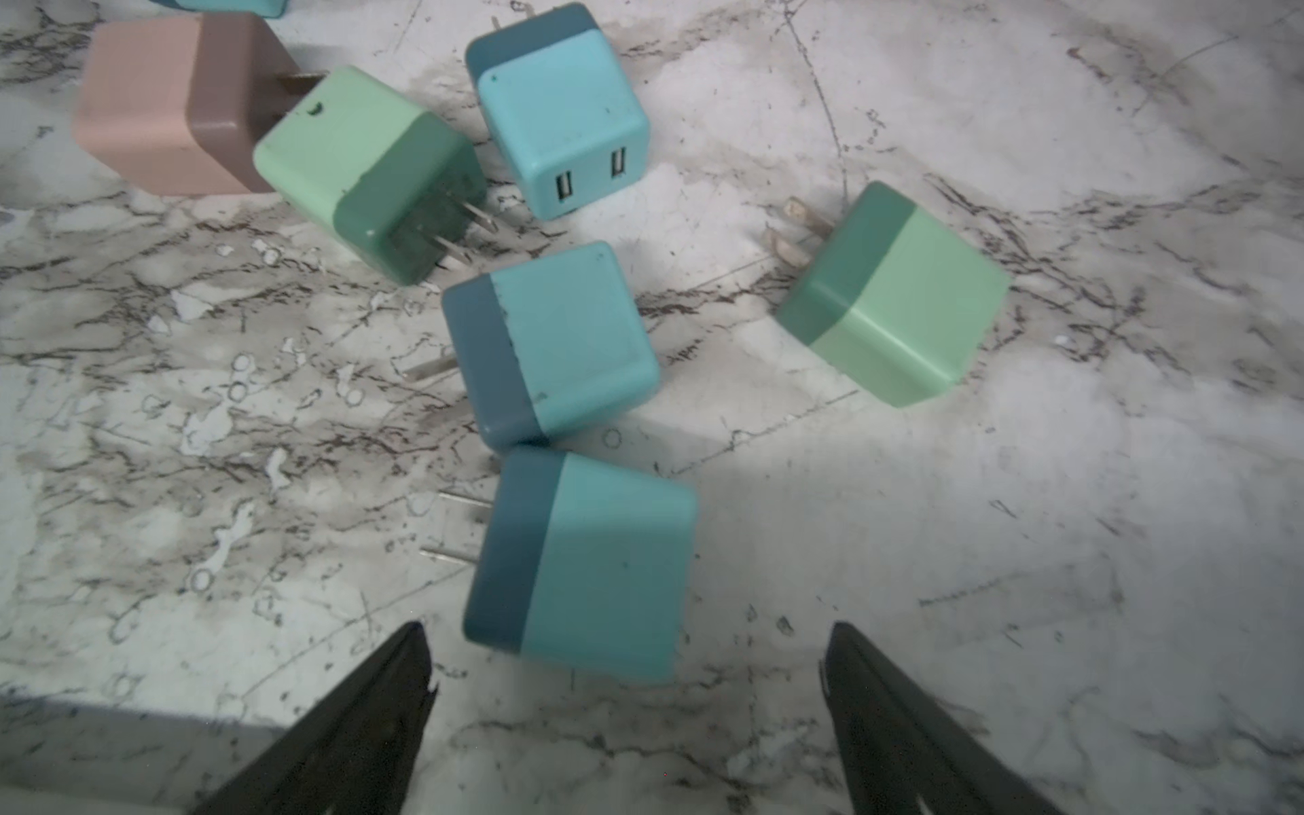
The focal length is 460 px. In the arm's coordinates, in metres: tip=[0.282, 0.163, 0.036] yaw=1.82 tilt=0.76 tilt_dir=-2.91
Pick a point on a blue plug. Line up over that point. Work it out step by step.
Blue plug: pixel (585, 565)
Where the gripper would land: (627, 649)
Error right in the image ≈ -0.009 m
Error up in the image ≈ 0.016 m
Image right, in the arm's axes = (cos(yaw), sin(yaw)) = (cos(1.82), sin(1.82)) = (-0.247, 0.969)
Image up, in the arm's axes = (-sin(yaw), cos(yaw)) = (-0.969, -0.247)
Move = error right × image right + error up × image up = -0.009 × (-0.247, 0.969) + 0.016 × (-0.969, -0.247) = (-0.013, -0.013) m
New position = tip + move = (0.282, 0.163) + (-0.013, -0.013) = (0.269, 0.150) m
Length of the move = √((-0.013)² + (-0.013)²) = 0.018 m
Lined up before the move (within 0.02 m)? 0.018 < 0.02, so yes
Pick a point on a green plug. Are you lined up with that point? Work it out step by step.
Green plug: pixel (368, 178)
Where the gripper would land: (627, 649)
Error right in the image ≈ -0.067 m
Error up in the image ≈ 0.105 m
Image right, in the arm's axes = (cos(yaw), sin(yaw)) = (cos(1.82), sin(1.82)) = (-0.247, 0.969)
Image up, in the arm's axes = (-sin(yaw), cos(yaw)) = (-0.969, -0.247)
Move = error right × image right + error up × image up = -0.067 × (-0.247, 0.969) + 0.105 × (-0.969, -0.247) = (-0.085, -0.091) m
New position = tip + move = (0.282, 0.163) + (-0.085, -0.091) = (0.197, 0.072) m
Length of the move = √((-0.085)² + (-0.091)²) = 0.125 m
Lined up (within 0.02 m)? 0.125 ≥ 0.02, so no
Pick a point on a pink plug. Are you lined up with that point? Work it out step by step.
Pink plug: pixel (140, 106)
Where the gripper would land: (627, 649)
Error right in the image ≈ -0.130 m
Error up in the image ≈ 0.125 m
Image right, in the arm's axes = (cos(yaw), sin(yaw)) = (cos(1.82), sin(1.82)) = (-0.247, 0.969)
Image up, in the arm's axes = (-sin(yaw), cos(yaw)) = (-0.969, -0.247)
Move = error right × image right + error up × image up = -0.130 × (-0.247, 0.969) + 0.125 × (-0.969, -0.247) = (-0.089, -0.157) m
New position = tip + move = (0.282, 0.163) + (-0.089, -0.157) = (0.193, 0.006) m
Length of the move = √((-0.089)² + (-0.157)²) = 0.180 m
Lined up (within 0.02 m)? 0.180 ≥ 0.02, so no
